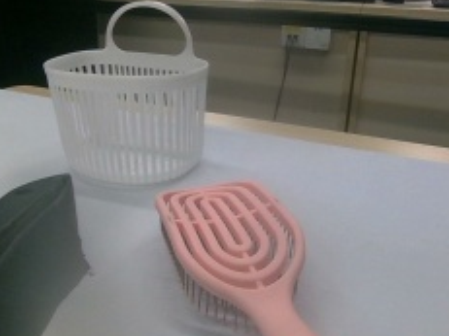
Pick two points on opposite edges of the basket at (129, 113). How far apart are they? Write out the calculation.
Physical span ≈ 12.8 cm
Opposite edges: (56, 123), (206, 88)
Apparent span = √((206 - 56)² + (123 - 88)²) = 154 px
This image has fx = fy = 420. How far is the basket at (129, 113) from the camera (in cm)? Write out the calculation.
Distance from the camera = focal length · physical span / apparent span = 420 · 12.8 / 154 = 34.9 cm
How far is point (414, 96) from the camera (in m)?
1.467
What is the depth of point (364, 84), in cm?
151.0
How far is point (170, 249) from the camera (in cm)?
26.4
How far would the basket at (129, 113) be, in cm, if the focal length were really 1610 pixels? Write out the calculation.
Distance from the camera = focal length · physical span / apparent span = 1610 · 12.8 / 154 = 133.8 cm
